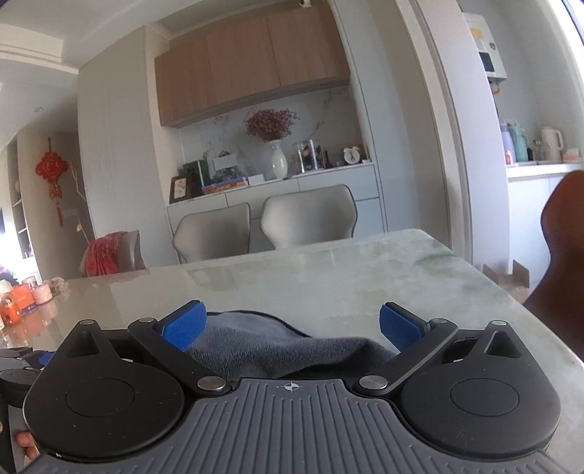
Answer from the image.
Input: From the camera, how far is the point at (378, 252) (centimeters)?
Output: 56.9
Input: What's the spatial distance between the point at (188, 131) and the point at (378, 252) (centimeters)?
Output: 177.8
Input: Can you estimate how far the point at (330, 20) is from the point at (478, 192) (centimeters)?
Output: 133.2
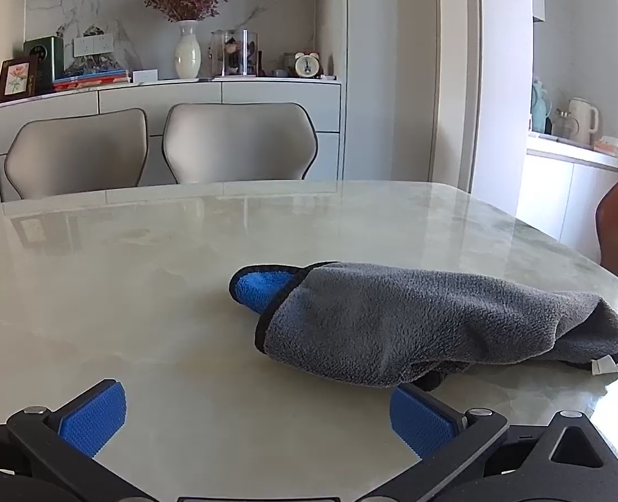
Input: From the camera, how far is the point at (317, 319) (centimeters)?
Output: 23.7
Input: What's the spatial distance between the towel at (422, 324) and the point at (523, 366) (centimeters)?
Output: 10.8
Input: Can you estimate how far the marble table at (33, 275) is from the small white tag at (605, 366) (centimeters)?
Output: 50.0
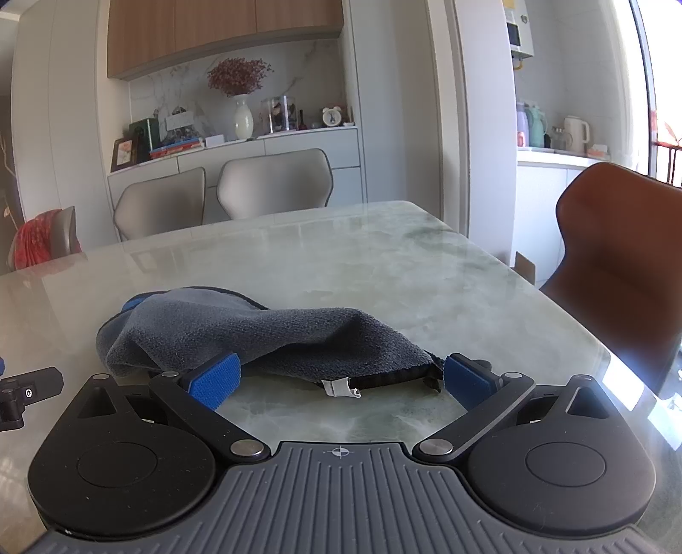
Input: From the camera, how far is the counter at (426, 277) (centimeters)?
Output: 35.0
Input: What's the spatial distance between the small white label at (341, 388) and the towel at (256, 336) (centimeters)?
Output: 6.1
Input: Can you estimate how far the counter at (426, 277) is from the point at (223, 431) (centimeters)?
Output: 31.5
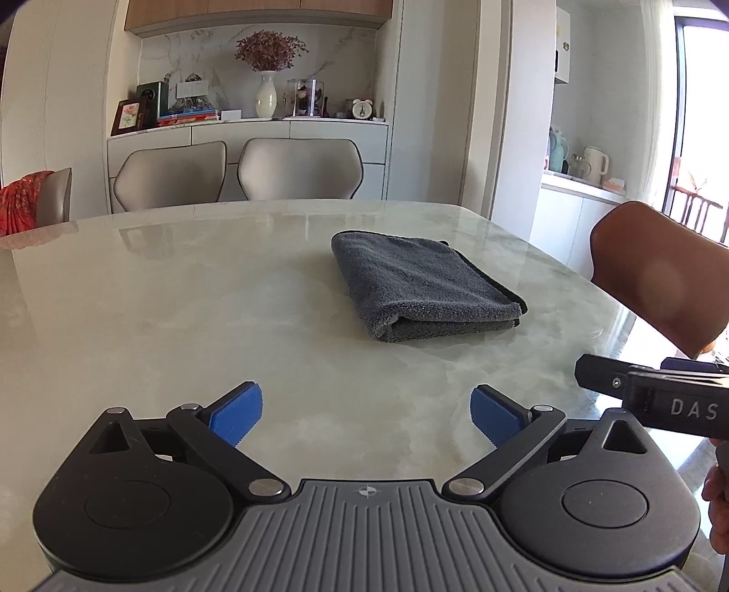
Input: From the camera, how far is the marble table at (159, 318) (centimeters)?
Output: 26.0
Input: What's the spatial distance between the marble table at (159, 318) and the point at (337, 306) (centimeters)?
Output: 16.2
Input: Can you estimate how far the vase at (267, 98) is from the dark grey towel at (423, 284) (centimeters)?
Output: 143.4
